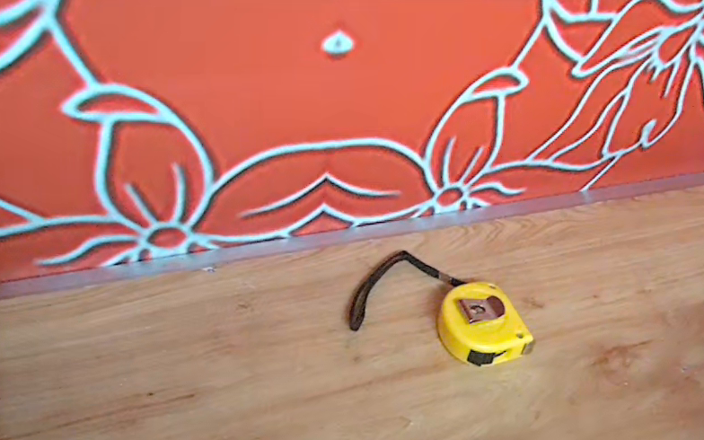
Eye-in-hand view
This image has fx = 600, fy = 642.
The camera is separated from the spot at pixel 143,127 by 0.395 m.
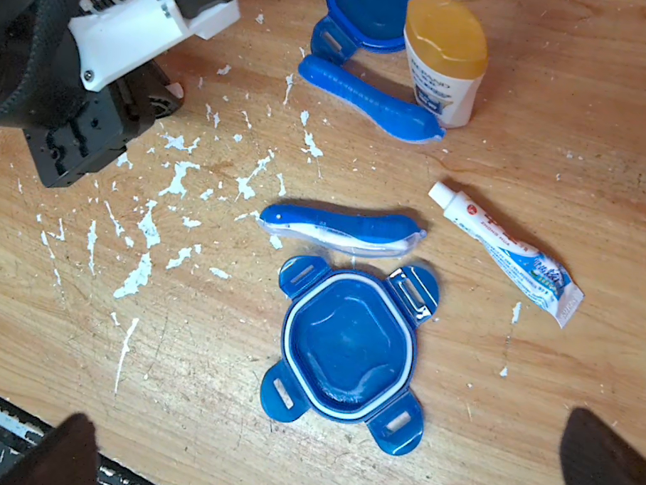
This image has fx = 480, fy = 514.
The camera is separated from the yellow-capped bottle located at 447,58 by 0.193 m.
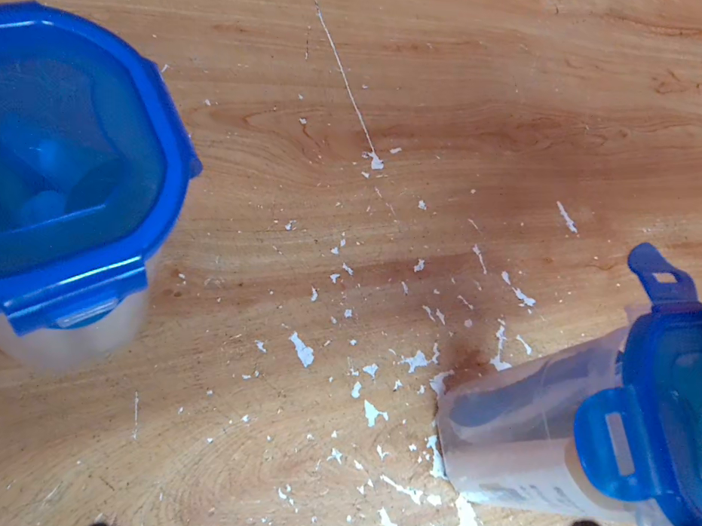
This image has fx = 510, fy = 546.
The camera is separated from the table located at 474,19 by 0.460 m.
